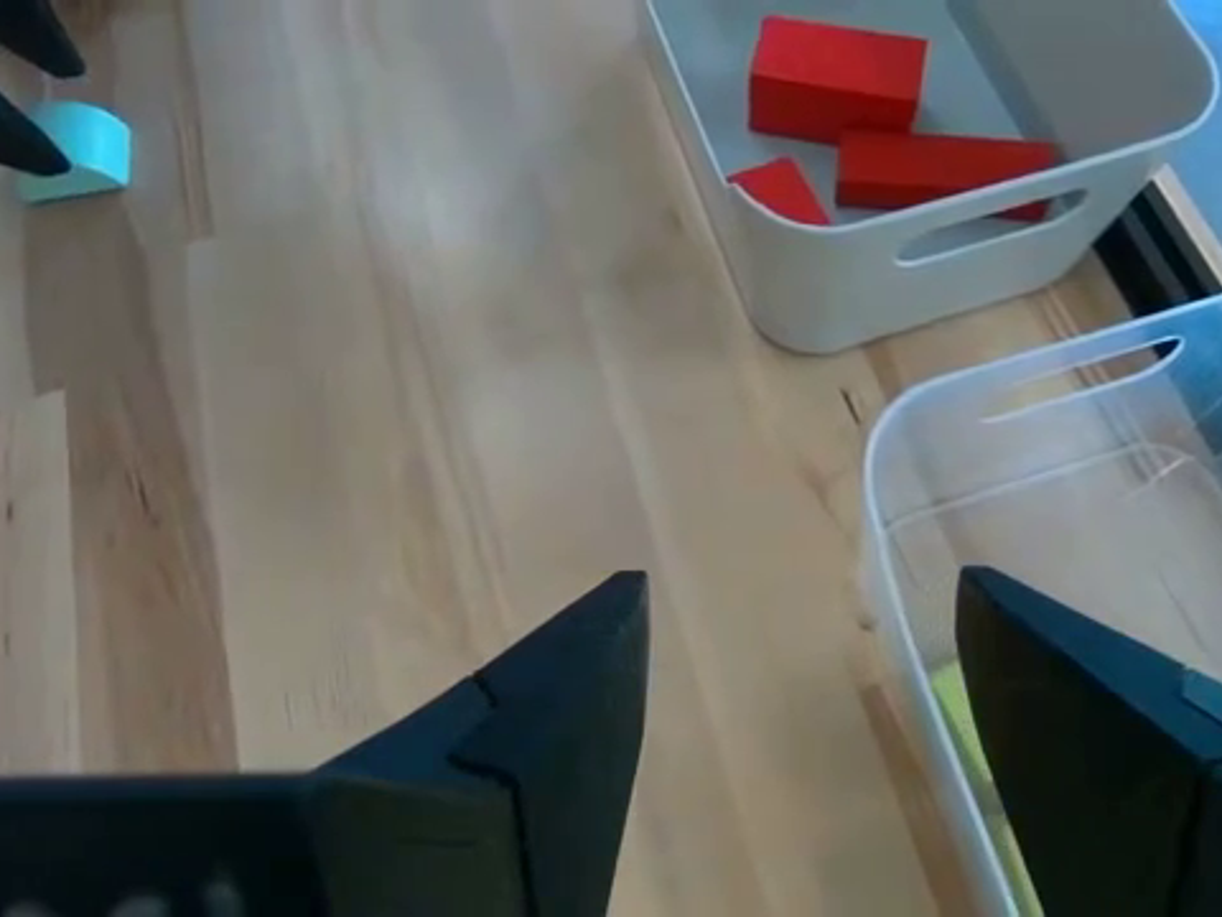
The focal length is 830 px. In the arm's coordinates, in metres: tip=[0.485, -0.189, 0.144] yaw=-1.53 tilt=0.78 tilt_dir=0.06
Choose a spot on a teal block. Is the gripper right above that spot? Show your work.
Teal block: at (82, 126)
Spot straight below the gripper: (778, 725)
Offset right in the image ≈ -0.254 m
Offset up in the image ≈ 0.205 m
Image right, in the arm's axes = (cos(yaw), sin(yaw)) = (cos(-1.53), sin(-1.53)) = (0.041, -0.999)
Image up, in the arm's axes = (-sin(yaw), cos(yaw)) = (0.999, 0.041)
Move = offset right × image right + offset up × image up = -0.254 × (0.041, -0.999) + 0.205 × (0.999, 0.041) = (0.194, 0.262) m
Target = tip + move = (0.485, -0.189) + (0.194, 0.262) = (0.679, 0.073) m
Length of the move = √(0.194² + 0.262²) = 0.326 m
Lined up (within 0.02 m)? 0.326 ≥ 0.02, so no
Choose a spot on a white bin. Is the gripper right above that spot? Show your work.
White bin: at (1083, 75)
Spot straight below the gripper: (778, 725)
Offset right in the image ≈ 0.103 m
Offset up in the image ≈ 0.202 m
Image right, in the arm's axes = (cos(yaw), sin(yaw)) = (cos(-1.53), sin(-1.53)) = (0.041, -0.999)
Image up, in the arm's axes = (-sin(yaw), cos(yaw)) = (0.999, 0.041)
Move = offset right × image right + offset up × image up = 0.103 × (0.041, -0.999) + 0.202 × (0.999, 0.041) = (0.206, -0.095) m
Target = tip + move = (0.485, -0.189) + (0.206, -0.095) = (0.691, -0.284) m
Length of the move = √(0.206² + (-0.095)²) = 0.227 m
Lined up (within 0.02 m)? 0.227 ≥ 0.02, so no
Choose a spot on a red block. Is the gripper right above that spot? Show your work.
Red block: at (838, 75)
Spot straight below the gripper: (778, 725)
Offset right in the image ≈ 0.024 m
Offset up in the image ≈ 0.215 m
Image right, in the arm's axes = (cos(yaw), sin(yaw)) = (cos(-1.53), sin(-1.53)) = (0.041, -0.999)
Image up, in the arm's axes = (-sin(yaw), cos(yaw)) = (0.999, 0.041)
Move = offset right × image right + offset up × image up = 0.024 × (0.041, -0.999) + 0.215 × (0.999, 0.041) = (0.216, -0.015) m
Target = tip + move = (0.485, -0.189) + (0.216, -0.015) = (0.701, -0.204) m
Length of the move = √(0.216² + (-0.015)²) = 0.217 m
Lined up (within 0.02 m)? 0.217 ≥ 0.02, so no
